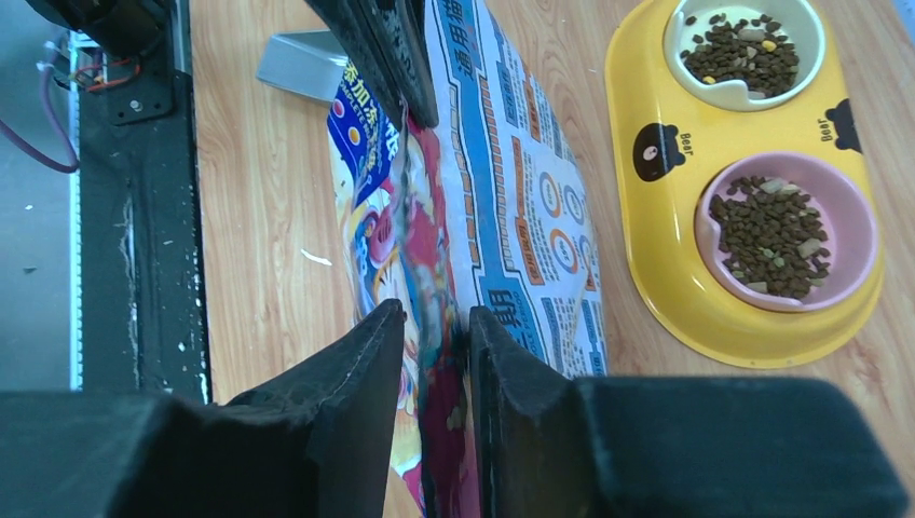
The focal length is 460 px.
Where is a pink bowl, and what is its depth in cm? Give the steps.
Location: (840, 202)
Opposite edges: (695, 232), (877, 232)
Apparent span = 877 - 695 = 182 px
Physical span ≈ 13.4 cm
Distance from the camera = focal length · physical span / apparent span = 460 · 13.4 / 182 = 33.9 cm
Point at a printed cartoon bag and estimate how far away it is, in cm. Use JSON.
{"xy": [465, 220], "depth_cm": 16.4}
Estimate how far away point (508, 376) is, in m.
0.086
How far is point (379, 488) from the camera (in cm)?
10.6
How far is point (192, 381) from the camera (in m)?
0.422
